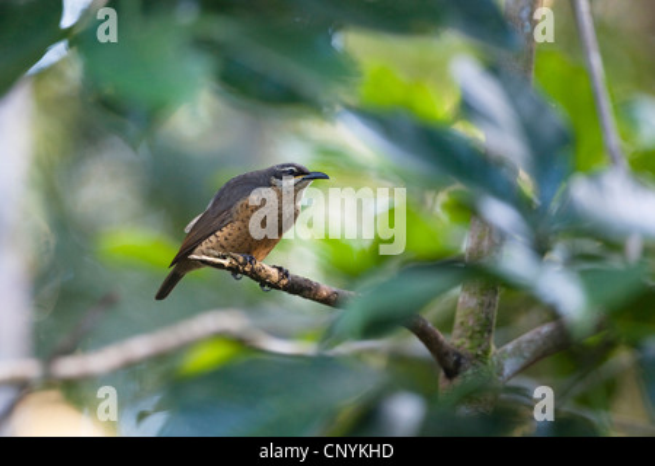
**Measure the width of the small branch fork at (332, 300) from the image. Answer in a sentence.**
The real-world width of the small branch fork at (332, 300) is close to 1.3 cm.

**Tell me the width of the bird at (239, 216) in the real world. Tell me briefly.**
The breadth of the bird at (239, 216) is about 7.9 cm.

**How much is the distance from the green leaf at (264, 396) to the glossy leaf at (438, 153)? Answer in a sentence.**
distance from the green leaf at (264, 396) to the glossy leaf at (438, 153) is roughly 26.2 cm

**What's the camera depth reading for the small branch fork at (332, 300)? Answer in a sentence.**
The distance between the camera and the small branch fork at (332, 300) comes out to 95.7 cm.

